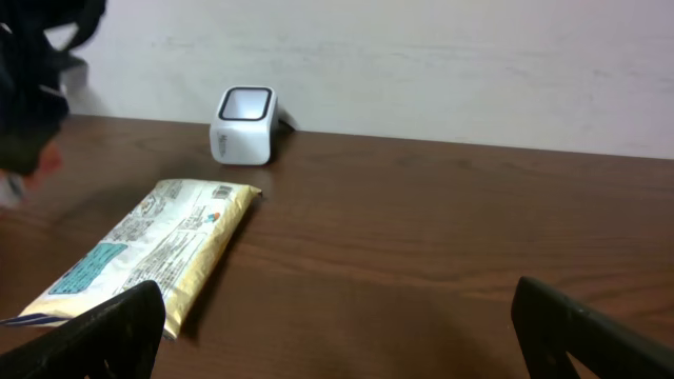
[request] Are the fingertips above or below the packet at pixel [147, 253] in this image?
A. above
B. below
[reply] B. below
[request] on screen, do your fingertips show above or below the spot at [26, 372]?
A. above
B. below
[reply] A. above
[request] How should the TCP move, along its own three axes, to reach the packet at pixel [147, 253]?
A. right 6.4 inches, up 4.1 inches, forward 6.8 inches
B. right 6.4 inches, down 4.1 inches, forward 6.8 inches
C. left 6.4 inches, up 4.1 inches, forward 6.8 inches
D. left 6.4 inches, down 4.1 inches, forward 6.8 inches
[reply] D. left 6.4 inches, down 4.1 inches, forward 6.8 inches
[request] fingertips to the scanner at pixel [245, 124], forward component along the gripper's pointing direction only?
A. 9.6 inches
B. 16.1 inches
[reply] B. 16.1 inches
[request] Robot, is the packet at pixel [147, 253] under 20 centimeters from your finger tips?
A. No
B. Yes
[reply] A. No
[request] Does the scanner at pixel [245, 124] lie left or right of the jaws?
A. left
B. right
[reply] A. left
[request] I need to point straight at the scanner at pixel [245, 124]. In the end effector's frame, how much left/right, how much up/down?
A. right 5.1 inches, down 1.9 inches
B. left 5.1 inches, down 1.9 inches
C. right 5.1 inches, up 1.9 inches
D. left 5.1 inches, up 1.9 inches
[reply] B. left 5.1 inches, down 1.9 inches
